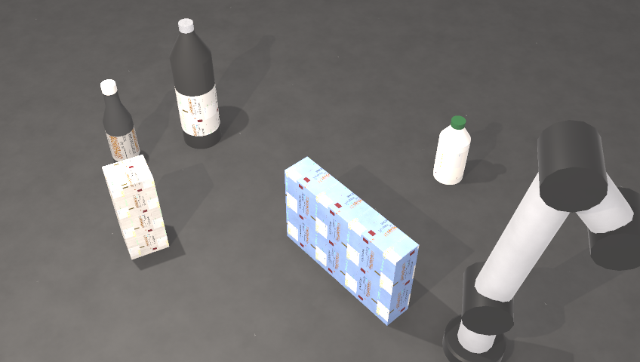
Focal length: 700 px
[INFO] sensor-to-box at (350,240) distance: 1.2 m
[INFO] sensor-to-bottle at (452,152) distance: 1.5 m
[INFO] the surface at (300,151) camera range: 1.6 m
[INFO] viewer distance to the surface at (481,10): 2.0 m
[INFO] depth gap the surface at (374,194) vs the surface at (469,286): 0.4 m
